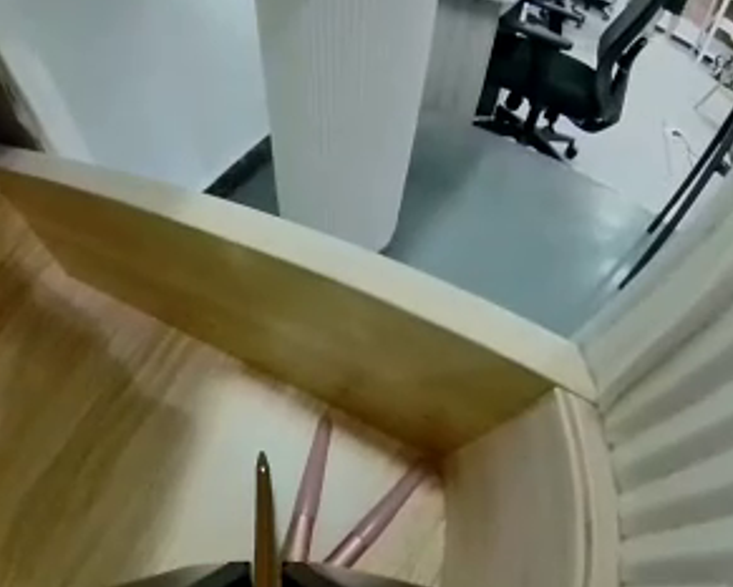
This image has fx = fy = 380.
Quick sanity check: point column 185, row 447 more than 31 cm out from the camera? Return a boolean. false
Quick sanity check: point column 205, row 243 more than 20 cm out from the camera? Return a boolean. false
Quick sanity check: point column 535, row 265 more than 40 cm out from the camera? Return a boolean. true
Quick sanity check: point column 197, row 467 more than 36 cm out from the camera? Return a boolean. false
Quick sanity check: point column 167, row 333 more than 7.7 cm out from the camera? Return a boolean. true
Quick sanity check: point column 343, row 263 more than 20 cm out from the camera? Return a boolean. false
